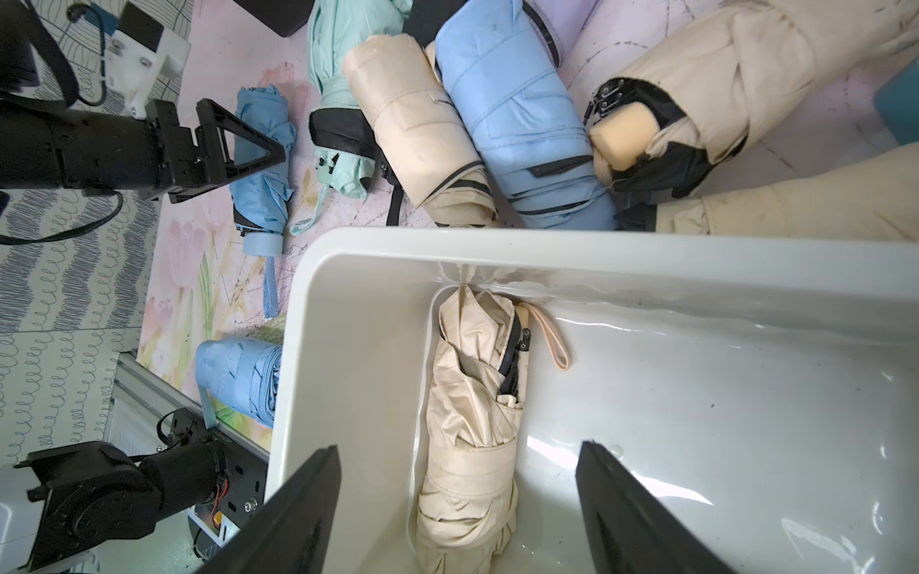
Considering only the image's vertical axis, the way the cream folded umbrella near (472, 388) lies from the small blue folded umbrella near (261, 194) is down.
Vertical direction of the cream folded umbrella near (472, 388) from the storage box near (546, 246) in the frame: down
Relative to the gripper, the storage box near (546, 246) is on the right.
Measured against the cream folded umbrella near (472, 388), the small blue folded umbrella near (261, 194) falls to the left in the image.
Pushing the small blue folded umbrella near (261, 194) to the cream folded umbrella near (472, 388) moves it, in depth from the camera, closer
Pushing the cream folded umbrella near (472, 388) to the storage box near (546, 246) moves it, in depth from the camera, closer
